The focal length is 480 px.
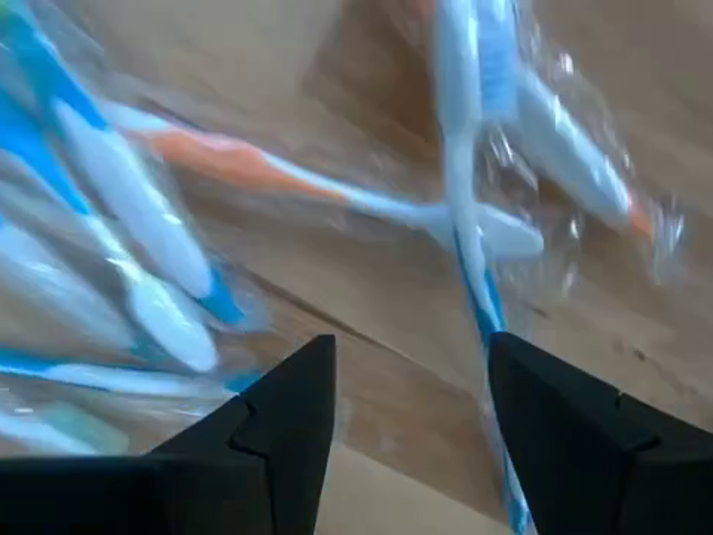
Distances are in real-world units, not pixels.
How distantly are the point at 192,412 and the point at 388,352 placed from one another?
0.075m

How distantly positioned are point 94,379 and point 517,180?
0.155 metres

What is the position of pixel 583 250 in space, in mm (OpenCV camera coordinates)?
(67, -5, 140)

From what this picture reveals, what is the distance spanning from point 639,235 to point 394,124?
7.9 centimetres

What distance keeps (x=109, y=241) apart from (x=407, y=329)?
96 mm

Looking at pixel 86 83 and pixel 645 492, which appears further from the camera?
pixel 86 83

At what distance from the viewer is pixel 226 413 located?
6.8 centimetres

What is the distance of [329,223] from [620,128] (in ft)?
0.278

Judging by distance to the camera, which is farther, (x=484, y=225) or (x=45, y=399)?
(x=45, y=399)

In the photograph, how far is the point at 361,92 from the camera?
12.8cm

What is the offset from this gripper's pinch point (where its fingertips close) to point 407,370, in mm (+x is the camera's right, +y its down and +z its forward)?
(3, 16, 52)

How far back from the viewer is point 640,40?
0.118 meters

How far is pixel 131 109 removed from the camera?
0.133 m

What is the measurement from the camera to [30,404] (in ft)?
0.588

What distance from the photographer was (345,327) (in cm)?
15.6

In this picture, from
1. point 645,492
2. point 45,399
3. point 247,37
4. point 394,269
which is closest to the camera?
point 645,492

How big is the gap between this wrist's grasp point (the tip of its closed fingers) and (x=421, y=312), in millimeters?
44

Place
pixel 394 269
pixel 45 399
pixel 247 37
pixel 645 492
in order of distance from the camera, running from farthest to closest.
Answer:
pixel 45 399, pixel 394 269, pixel 247 37, pixel 645 492

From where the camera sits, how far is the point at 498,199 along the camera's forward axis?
0.439 ft

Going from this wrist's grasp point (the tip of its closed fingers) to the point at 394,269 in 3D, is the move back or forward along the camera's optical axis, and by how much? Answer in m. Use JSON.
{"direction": "forward", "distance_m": 0.038}

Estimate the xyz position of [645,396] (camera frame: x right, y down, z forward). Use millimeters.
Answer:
(98, 44, 157)

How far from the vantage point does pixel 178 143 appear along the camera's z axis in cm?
13.5

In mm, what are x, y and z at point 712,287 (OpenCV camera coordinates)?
(109, 6, 141)

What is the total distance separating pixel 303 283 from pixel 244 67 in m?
0.064

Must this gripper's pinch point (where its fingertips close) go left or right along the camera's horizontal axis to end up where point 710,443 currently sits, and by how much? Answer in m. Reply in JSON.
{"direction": "right", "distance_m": 0.029}

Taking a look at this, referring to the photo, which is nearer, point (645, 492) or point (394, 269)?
point (645, 492)

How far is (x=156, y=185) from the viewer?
0.445 ft
